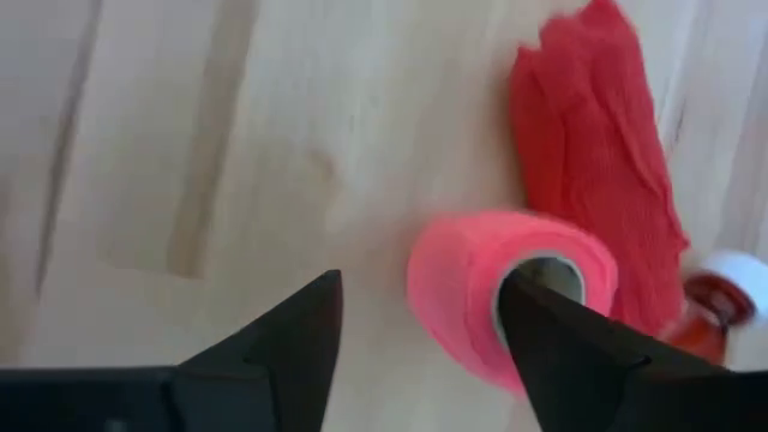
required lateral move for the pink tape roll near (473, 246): Right.
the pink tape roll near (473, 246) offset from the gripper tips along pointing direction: 0.007 m.
